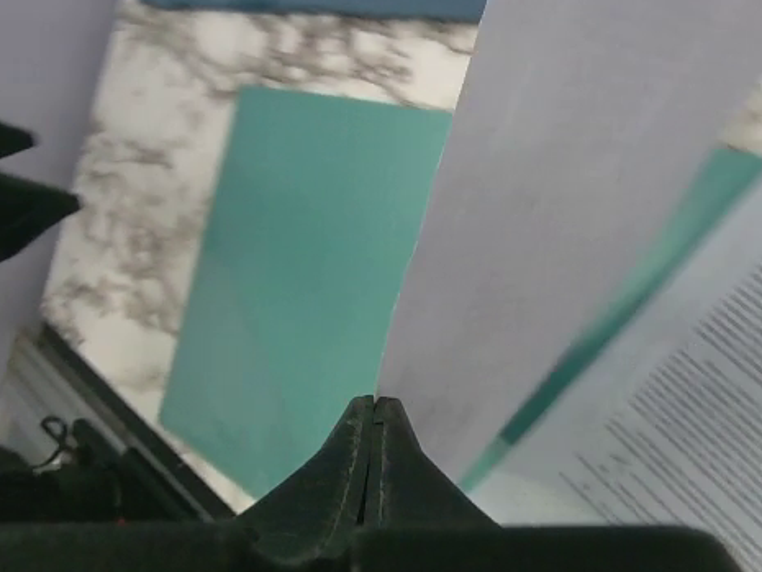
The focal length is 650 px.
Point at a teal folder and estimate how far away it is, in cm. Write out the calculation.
Position in the image: (325, 181)
Endpoints: (249, 492), (347, 101)
Size in pixels = sqrt((347 - 249)**2 + (492 - 101)**2) = 403 px
True size ~ 30.7 cm
Depth = focal length * true size / size in pixels = 650 * 30.7 / 403 = 49.5 cm
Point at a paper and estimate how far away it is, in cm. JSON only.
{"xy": [751, 413], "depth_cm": 29.0}
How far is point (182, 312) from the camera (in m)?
0.575
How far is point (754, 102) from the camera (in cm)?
30.0
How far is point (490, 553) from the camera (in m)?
0.033
